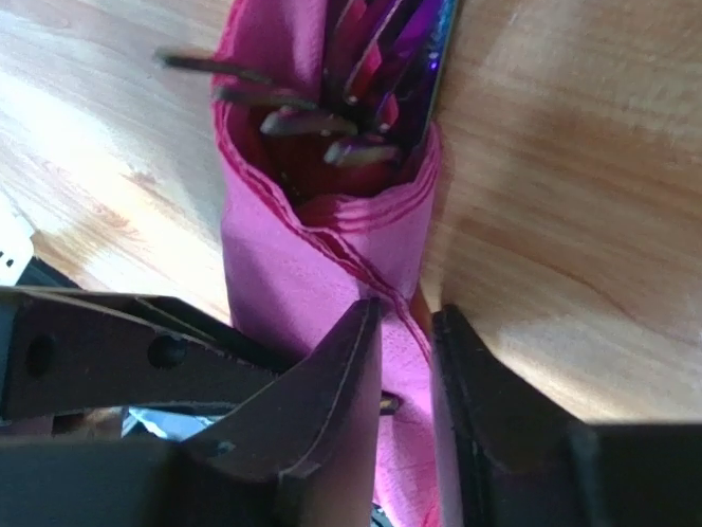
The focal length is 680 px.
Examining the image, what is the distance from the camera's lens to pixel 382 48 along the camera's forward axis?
3.73 inches

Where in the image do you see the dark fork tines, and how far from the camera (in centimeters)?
[310, 123], 10.8 centimeters

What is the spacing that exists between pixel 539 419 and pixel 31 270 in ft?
1.559

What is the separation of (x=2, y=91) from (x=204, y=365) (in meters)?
0.143

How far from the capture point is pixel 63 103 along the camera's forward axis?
0.209m

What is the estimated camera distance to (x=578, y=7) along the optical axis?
7.2 centimetres

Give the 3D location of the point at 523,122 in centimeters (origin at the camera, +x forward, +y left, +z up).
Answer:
(9.1, -2.4, 1.9)

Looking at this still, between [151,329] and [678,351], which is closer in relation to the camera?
[678,351]

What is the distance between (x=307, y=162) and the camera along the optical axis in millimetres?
118

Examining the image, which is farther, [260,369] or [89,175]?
[89,175]

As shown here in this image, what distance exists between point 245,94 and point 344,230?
0.029 meters

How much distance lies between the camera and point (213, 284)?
10.09 inches

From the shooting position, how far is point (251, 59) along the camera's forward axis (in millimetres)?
107

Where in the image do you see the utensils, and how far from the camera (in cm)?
[391,33], 9.1 cm

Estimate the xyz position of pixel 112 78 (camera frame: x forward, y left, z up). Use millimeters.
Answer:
(172, 59, 46)

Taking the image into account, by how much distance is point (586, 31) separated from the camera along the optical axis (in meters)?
0.074

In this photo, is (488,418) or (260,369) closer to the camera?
(488,418)

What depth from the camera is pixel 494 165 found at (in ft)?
0.335
